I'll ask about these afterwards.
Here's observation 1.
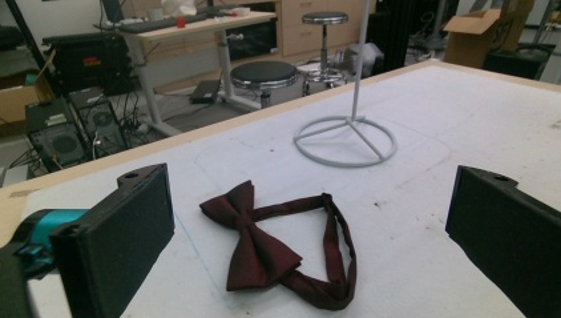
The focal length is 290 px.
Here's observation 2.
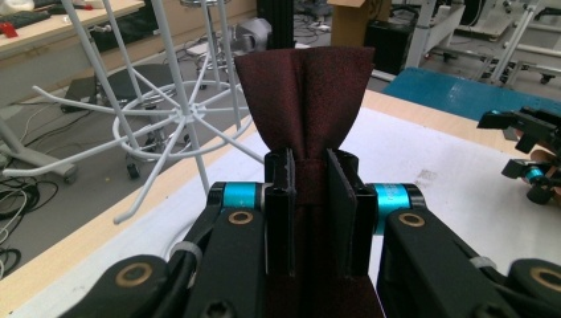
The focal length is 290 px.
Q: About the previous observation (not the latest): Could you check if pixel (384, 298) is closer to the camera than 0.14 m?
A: No.
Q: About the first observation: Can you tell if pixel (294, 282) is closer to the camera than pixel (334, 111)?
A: Yes.
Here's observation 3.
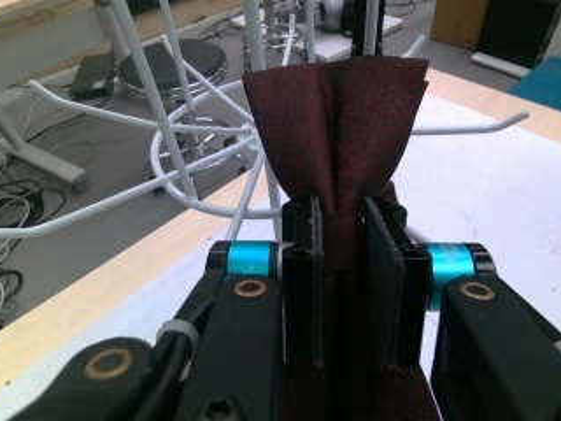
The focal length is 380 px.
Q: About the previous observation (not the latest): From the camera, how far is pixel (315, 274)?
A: ~0.095 m.
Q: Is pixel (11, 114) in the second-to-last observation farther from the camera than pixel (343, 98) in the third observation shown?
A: Yes.
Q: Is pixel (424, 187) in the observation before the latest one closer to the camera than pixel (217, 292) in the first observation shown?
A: No.
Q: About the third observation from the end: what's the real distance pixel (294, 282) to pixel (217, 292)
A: ~0.059 m.
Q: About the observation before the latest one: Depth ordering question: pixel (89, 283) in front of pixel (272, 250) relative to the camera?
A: No.
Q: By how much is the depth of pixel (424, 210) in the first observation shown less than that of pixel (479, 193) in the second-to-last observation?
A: 0.138 m.
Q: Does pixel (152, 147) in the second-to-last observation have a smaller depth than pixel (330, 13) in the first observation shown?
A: Yes.
